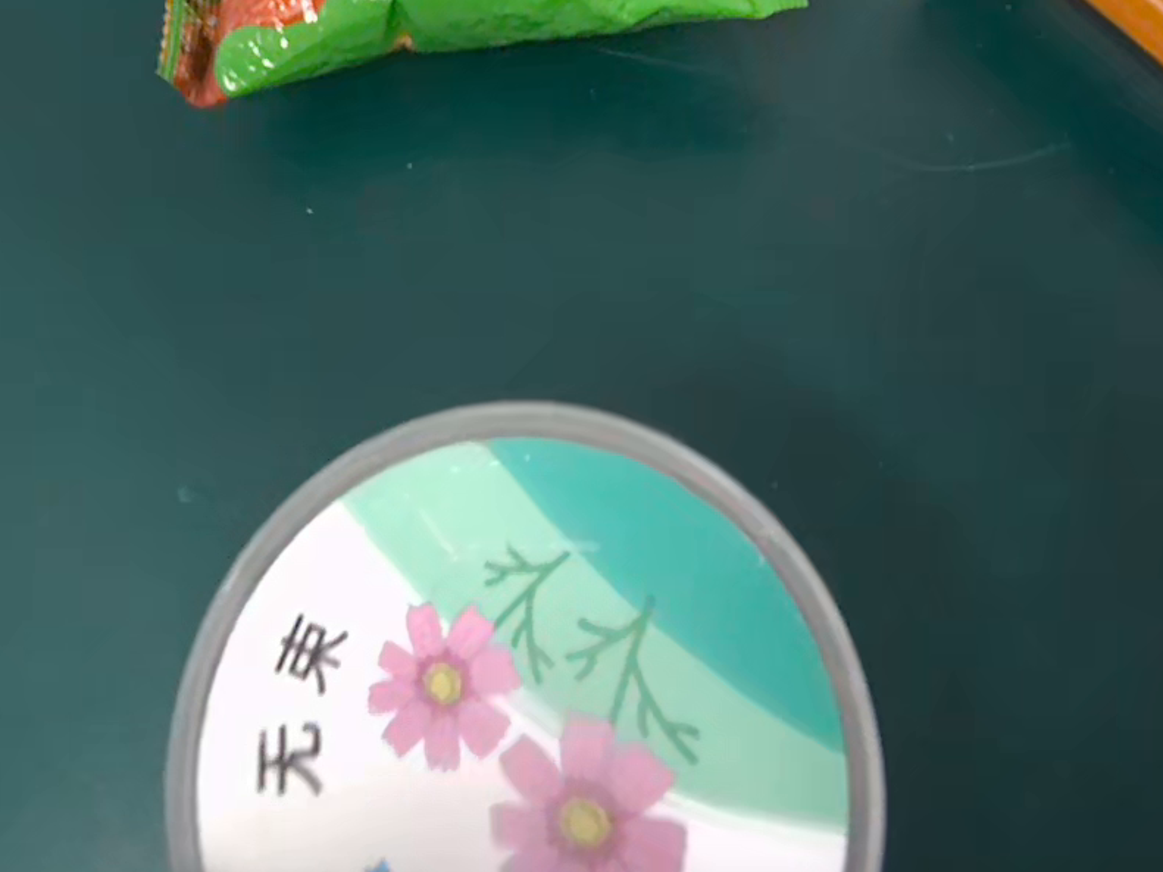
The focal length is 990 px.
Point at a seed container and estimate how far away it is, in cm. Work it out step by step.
Location: (531, 791)
Edge pixels: (168, 797), (884, 797)
Size in the image = 884 - 168 = 716 px
Real size ~ 8.5 cm
Distance from the camera = focal length * real size / size in the image = 990 * 8.5 / 716 = 11.8 cm
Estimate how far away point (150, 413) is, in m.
0.236
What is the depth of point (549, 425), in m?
0.128
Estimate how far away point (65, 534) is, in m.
0.230
